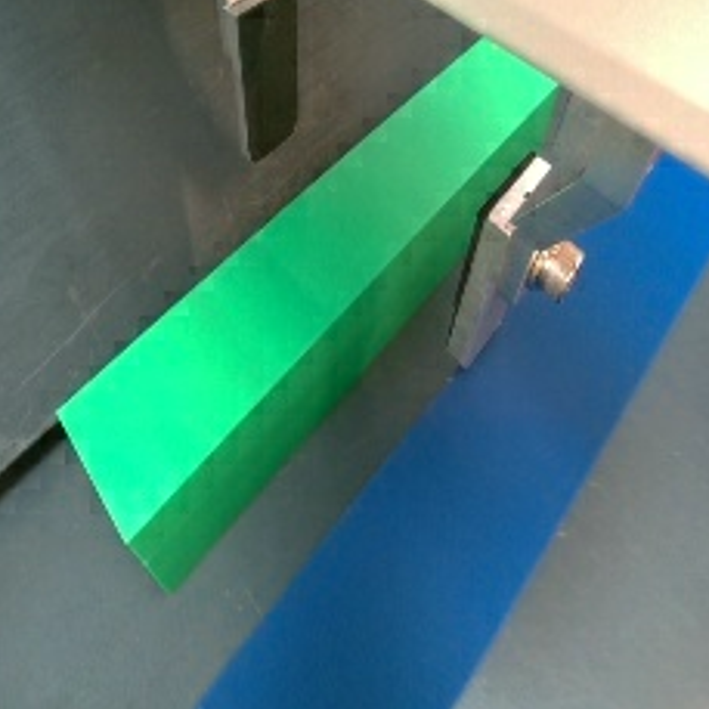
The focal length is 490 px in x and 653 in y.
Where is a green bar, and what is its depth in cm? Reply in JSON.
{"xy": [178, 434], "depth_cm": 12.4}
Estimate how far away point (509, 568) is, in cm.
10.8
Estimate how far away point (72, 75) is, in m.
0.156
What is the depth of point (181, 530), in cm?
12.8
